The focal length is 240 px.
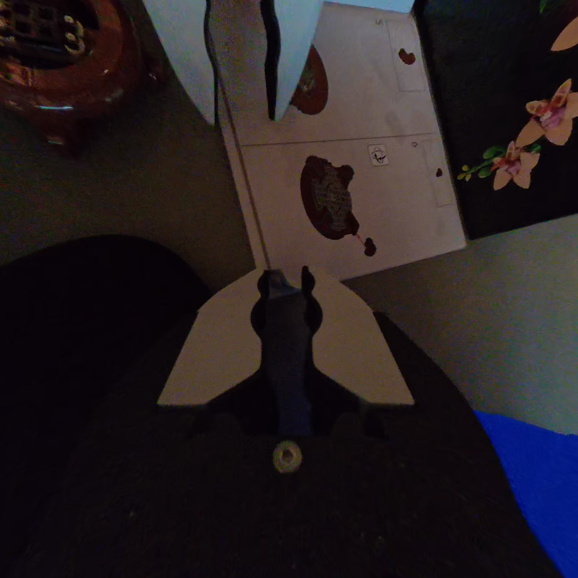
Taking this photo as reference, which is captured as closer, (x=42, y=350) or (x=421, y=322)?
(x=42, y=350)

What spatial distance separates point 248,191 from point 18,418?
0.150 meters

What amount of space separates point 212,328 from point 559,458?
13.9 cm

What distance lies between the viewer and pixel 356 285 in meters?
0.169

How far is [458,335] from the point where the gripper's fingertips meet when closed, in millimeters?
153

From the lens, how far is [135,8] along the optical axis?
0.137 m

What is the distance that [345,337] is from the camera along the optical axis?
0.082 meters

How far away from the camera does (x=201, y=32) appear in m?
0.100

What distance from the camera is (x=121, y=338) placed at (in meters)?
0.112

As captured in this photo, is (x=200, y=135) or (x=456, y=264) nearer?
(x=200, y=135)

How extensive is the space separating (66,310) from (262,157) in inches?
5.20

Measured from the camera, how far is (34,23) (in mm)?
104

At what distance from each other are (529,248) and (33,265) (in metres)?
0.357

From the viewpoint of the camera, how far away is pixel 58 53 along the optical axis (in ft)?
0.354

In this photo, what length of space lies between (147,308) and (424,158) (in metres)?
0.225

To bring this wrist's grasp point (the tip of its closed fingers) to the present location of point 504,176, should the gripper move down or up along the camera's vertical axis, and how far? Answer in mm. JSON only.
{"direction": "up", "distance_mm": 68}

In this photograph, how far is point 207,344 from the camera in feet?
0.260

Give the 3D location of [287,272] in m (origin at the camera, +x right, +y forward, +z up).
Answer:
(-0.001, 0.154, 0.010)

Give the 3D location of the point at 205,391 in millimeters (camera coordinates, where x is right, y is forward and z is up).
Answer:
(-23, 66, -28)

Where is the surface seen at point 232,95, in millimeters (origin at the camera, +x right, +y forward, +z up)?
(-35, 151, 120)

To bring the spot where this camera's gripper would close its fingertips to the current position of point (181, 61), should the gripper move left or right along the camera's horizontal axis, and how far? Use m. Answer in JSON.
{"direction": "left", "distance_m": 0.046}

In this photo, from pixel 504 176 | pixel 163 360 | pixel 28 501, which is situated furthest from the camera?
pixel 504 176

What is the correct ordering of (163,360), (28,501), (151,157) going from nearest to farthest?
(163,360) → (28,501) → (151,157)

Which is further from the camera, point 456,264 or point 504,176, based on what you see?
point 456,264

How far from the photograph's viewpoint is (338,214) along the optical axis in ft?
0.551

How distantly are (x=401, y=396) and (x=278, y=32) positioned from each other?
0.153 metres

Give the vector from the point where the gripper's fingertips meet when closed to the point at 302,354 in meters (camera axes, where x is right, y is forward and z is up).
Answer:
(0.010, 0.011, -0.052)
